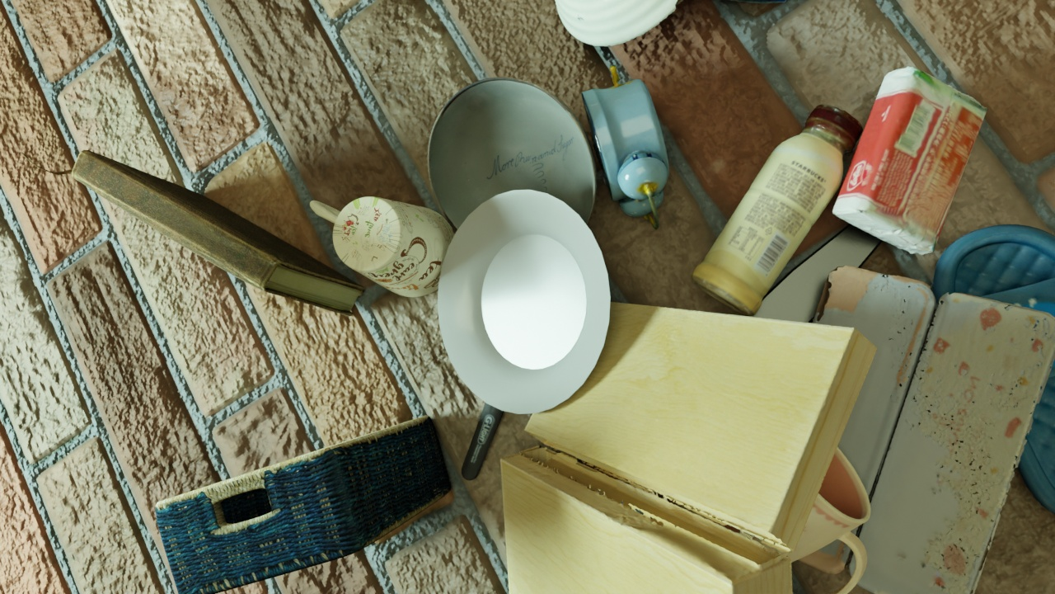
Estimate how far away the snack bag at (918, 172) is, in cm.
54.7
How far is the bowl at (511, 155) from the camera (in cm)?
61.4
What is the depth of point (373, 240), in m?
0.59
